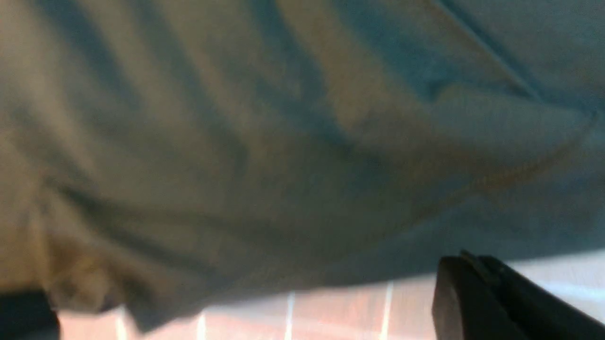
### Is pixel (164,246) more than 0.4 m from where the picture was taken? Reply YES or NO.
NO

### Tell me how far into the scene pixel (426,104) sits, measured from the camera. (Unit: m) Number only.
0.185

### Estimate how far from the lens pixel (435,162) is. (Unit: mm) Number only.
190

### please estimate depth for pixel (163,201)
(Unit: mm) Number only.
219

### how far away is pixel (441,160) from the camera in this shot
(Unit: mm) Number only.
189

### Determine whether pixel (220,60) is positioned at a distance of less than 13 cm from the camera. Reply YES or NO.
NO

